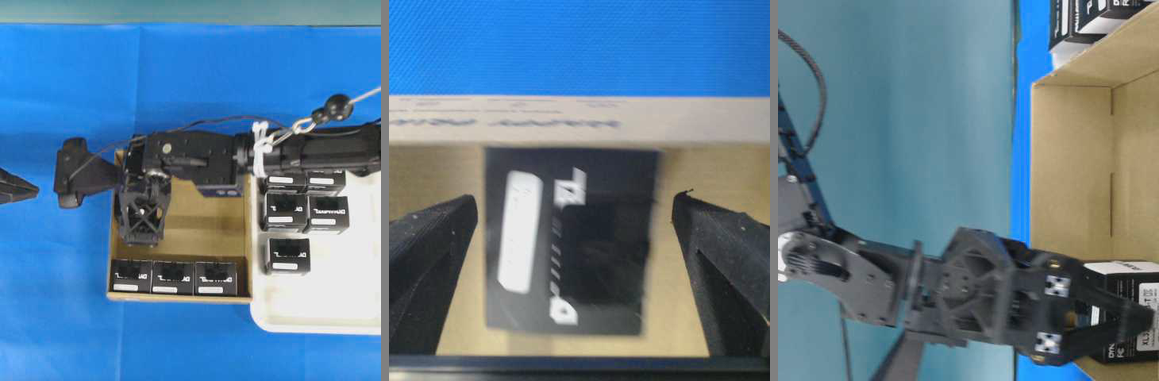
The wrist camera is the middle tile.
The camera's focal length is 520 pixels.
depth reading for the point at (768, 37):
171 millimetres
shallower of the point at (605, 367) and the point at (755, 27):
the point at (605, 367)
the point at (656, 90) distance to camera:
177 millimetres
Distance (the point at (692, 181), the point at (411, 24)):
111 millimetres
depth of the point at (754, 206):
194 millimetres
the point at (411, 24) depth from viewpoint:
167 millimetres
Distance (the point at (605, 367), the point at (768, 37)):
136 millimetres
